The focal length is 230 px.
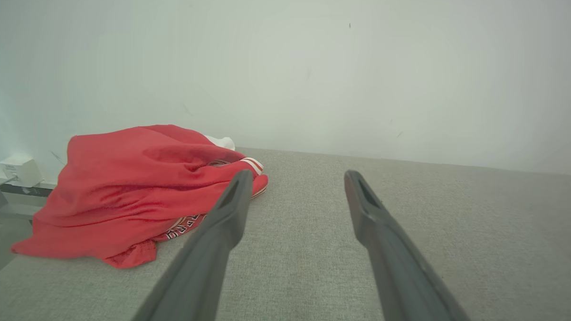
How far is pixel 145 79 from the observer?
2.005 feet

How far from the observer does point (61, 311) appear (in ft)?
0.62

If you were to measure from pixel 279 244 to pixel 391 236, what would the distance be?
0.658 feet

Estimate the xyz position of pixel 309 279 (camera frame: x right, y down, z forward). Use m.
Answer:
(0.023, 0.117, 0.219)

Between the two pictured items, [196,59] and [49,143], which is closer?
[196,59]

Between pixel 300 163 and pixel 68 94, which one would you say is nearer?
pixel 300 163

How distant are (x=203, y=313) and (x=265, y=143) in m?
0.61

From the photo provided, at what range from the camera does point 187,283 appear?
0.06m

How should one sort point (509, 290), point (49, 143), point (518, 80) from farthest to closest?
point (49, 143) > point (518, 80) > point (509, 290)

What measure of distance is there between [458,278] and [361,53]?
0.50 meters

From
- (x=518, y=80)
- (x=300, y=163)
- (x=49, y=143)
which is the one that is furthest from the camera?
(x=49, y=143)

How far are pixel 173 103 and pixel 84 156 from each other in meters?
0.43

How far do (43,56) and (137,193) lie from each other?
0.68 m

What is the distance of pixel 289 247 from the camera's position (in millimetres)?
251

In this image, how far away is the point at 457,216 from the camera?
30.4 centimetres

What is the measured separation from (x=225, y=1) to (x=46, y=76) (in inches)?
21.72

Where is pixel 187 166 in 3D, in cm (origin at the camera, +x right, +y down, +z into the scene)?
(-11.8, 0.8, 28.0)

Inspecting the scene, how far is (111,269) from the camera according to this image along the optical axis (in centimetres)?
22.7

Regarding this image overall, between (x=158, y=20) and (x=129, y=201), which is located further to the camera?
(x=158, y=20)

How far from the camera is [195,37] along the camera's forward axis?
22.16 inches

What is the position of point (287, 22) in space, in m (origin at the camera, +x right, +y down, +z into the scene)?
(0.006, -0.319, 0.536)

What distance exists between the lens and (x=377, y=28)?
0.53 metres

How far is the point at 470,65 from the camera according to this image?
545 mm
